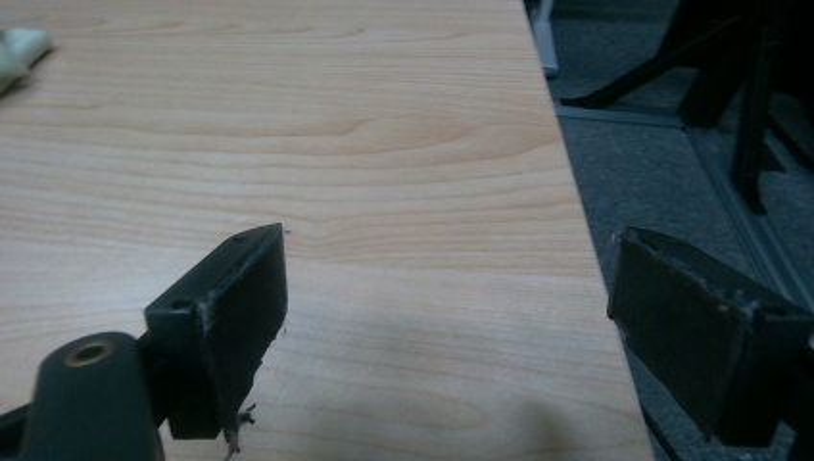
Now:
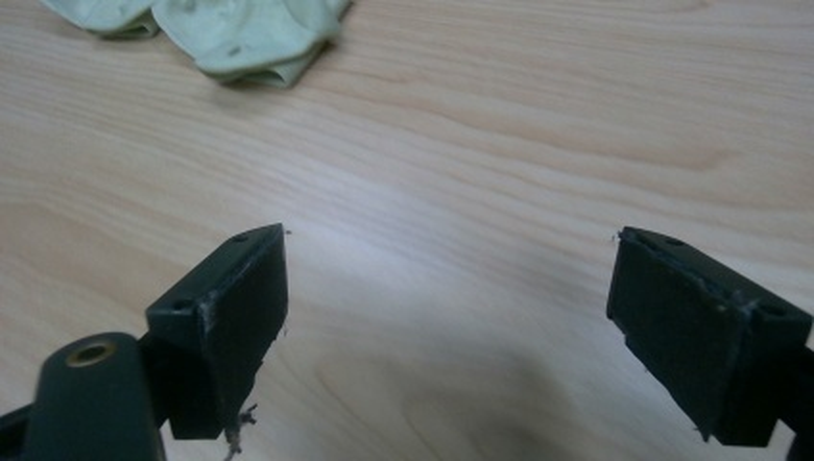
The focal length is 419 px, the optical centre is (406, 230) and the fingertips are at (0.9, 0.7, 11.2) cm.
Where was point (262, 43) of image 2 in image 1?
out of view
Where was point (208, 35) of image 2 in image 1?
out of view
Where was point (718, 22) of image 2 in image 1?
[370, 40]
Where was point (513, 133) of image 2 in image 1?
[195, 132]
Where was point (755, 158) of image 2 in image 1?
[383, 121]
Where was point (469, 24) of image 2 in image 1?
[169, 58]
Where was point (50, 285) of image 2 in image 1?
out of view
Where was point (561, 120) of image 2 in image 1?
[239, 117]
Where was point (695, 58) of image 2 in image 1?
[350, 64]
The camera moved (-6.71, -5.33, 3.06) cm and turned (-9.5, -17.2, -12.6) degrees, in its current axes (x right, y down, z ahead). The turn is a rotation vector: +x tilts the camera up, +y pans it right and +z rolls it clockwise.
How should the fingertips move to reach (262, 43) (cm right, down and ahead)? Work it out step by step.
In image 1: out of view, so can't triangulate
Estimated depth ≈ 18.8 cm
Right of the camera = (x − centre x) × depth / focal length = (262 − 406) × 18.8 / 419 = -6.5 cm
Down from the camera = (y − centre y) × depth / focal length = (43 − 230) × 18.8 / 419 = -8.4 cm
From the fingertips = (right, down, depth) − fingertips = (-6.5, -8.4, 18.8) − (0.9, 0.7, 11.2) = (-7.4, -9.1, 7.6) cm
Between the fingers? no
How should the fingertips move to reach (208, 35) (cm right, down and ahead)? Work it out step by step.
In image 1: out of view, so can't triangulate
Estimated depth ≈ 22.0 cm
Right of the camera = (x − centre x) × depth / focal length = (208 − 406) × 22.0 / 419 = -10.4 cm
Down from the camera = (y − centre y) × depth / focal length = (35 − 230) × 22.0 / 419 = -10.2 cm
From the fingertips = (right, down, depth) − fingertips = (-10.4, -10.2, 22.0) − (0.9, 0.7, 11.2) = (-11.3, -10.9, 10.8) cm
Between the fingers? no
